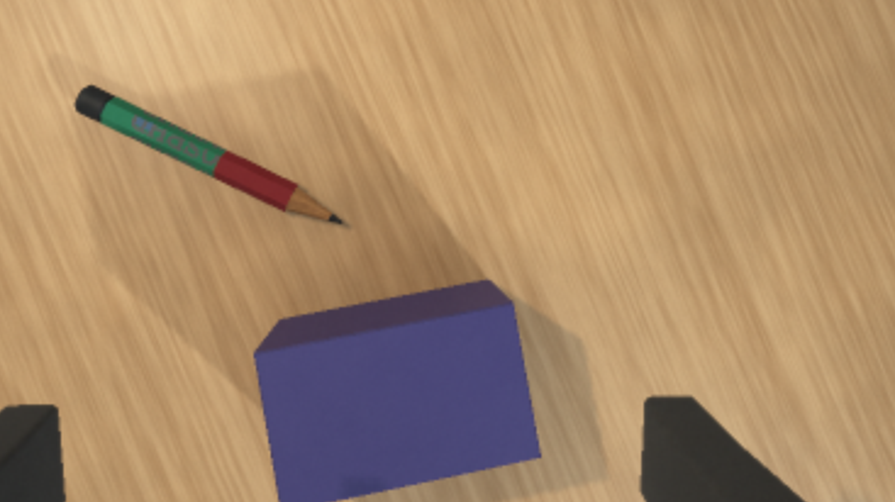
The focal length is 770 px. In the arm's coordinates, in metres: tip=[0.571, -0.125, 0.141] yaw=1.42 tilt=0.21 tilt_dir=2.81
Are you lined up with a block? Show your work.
Block: pixel (393, 393)
Spot straight below the gripper: (368, 338)
Offset right in the image ≈ 0.007 m
Offset up in the image ≈ -0.016 m
Image right, in the arm's axes = (cos(yaw), sin(yaw)) = (cos(1.42), sin(1.42)) = (0.150, 0.989)
Image up, in the arm's axes = (-sin(yaw), cos(yaw)) = (-0.989, 0.150)
Move = offset right * image right + offset up * image up = 0.007 * (0.150, 0.989) + (-0.016) * (-0.989, 0.150) = (0.017, 0.005) m
New position = tip + move = (0.571, -0.125) + (0.017, 0.005) = (0.588, -0.120) m
Distance to move = sqrt(0.017^2 + 0.005^2) = 0.018 m
Lined up (within 0.02 m)? 0.018 < 0.02, so yes
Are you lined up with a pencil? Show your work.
Pencil: pixel (198, 152)
Spot straight below the gripper: (368, 338)
Offset right in the image ≈ -0.059 m
Offset up in the image ≈ 0.055 m
Image right, in the arm's axes = (cos(yaw), sin(yaw)) = (cos(1.42), sin(1.42)) = (0.150, 0.989)
Image up, in the arm's axes = (-sin(yaw), cos(yaw)) = (-0.989, 0.150)
Move = offset right * image right + offset up * image up = -0.059 * (0.150, 0.989) + 0.055 * (-0.989, 0.150) = (-0.063, -0.050) m
New position = tip + move = (0.571, -0.125) + (-0.063, -0.050) = (0.508, -0.175) m
Distance to move = sqrt((-0.063)^2 + (-0.050)^2) = 0.080 m
Lined up (within 0.02 m)? 0.080 >= 0.02, so no
